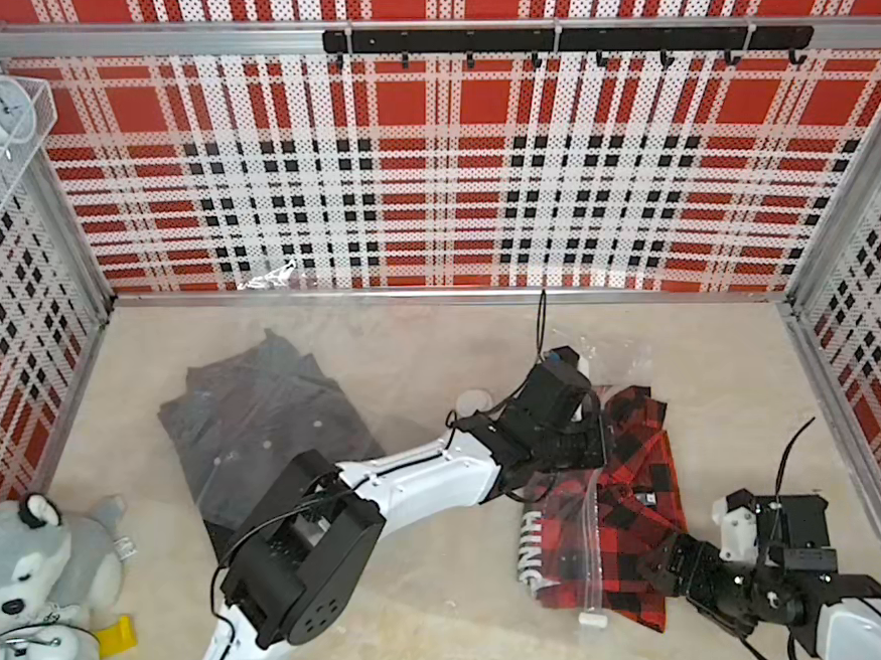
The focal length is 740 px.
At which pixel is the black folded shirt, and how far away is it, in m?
(241, 408), 1.021 m
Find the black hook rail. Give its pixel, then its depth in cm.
(468, 42), 90.4 cm
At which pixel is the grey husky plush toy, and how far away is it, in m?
(23, 560), 0.739 m
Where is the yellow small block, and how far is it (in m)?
(122, 637), 0.859 m
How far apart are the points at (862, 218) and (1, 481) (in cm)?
129.3
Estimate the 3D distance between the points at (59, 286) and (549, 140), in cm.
79.0
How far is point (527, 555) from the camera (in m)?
0.91
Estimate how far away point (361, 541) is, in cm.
54.5
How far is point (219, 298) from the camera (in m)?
1.28
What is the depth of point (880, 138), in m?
1.02
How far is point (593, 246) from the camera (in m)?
1.25
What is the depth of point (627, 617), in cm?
87.5
